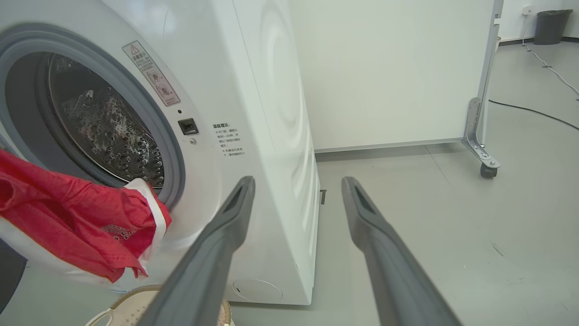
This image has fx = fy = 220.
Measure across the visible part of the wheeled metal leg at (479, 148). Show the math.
Real size ≈ 25.7 cm
Edge pixels: (468, 109), (488, 177)
Size in pixels = √((488 - 468)² + (177 - 109)²) = 71 px
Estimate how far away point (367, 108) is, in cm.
83.6
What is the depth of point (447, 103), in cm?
78.2
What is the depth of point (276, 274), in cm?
44.4
